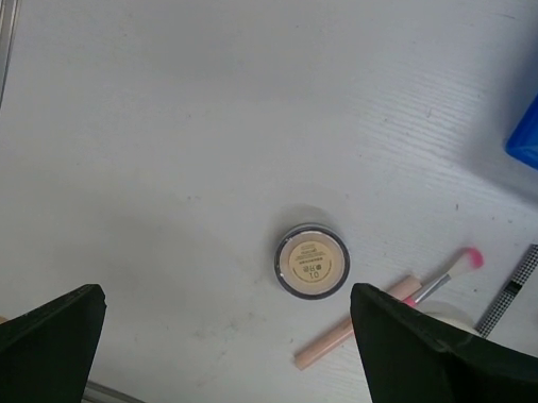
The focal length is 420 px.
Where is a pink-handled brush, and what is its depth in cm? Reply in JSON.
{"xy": [469, 261], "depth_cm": 34.3}
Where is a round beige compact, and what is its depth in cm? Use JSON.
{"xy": [312, 256], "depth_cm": 34.1}
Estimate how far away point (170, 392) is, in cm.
41.0
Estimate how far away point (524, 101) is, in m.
0.321
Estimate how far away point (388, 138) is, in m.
0.341
